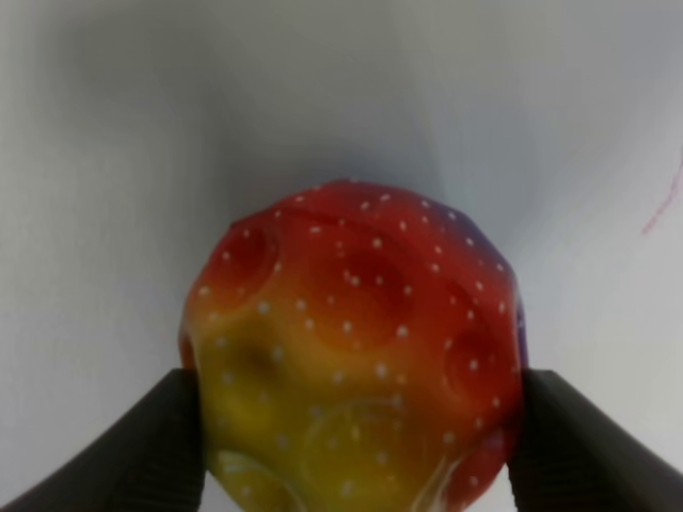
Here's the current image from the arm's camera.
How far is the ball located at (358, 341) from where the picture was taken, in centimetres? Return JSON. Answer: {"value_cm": 9.8}
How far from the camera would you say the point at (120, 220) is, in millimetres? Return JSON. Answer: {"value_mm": 146}
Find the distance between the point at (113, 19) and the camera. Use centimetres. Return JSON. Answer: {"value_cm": 13.2}
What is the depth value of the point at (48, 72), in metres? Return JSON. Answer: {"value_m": 0.135}
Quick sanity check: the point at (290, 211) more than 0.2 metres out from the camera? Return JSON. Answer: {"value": false}
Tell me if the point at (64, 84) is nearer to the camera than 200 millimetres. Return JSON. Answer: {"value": true}
